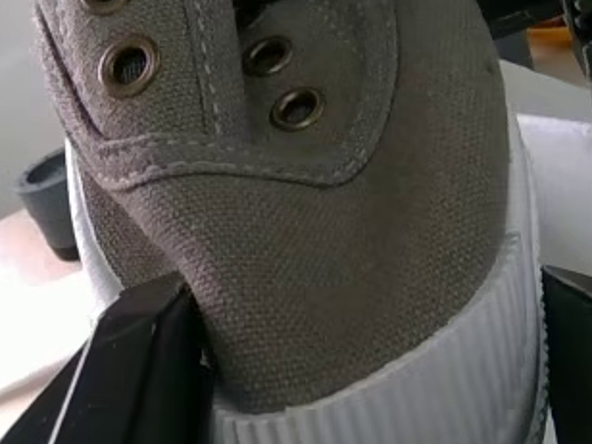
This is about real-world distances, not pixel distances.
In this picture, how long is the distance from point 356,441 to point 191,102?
4.3 cm

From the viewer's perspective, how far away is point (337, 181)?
88 millimetres

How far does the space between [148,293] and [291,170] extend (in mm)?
21

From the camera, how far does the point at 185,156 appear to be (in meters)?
0.087

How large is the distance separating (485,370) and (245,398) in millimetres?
26

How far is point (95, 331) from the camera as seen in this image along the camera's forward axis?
3.08 inches

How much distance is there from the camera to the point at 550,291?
0.308ft

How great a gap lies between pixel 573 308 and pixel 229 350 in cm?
4.0

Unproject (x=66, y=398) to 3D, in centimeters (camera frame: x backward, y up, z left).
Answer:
(-6.9, -1.6, 2.1)

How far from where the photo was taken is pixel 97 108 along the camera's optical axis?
3.58 inches

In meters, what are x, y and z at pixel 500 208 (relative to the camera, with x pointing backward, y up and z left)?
(-0.085, 0.001, -0.023)

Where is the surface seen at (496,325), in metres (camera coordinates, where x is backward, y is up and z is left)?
(-0.081, -0.011, -0.022)

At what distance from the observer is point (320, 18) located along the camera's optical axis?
10.0 centimetres

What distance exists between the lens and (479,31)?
98 millimetres

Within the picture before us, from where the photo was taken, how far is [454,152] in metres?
0.088

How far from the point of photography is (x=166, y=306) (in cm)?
8.2
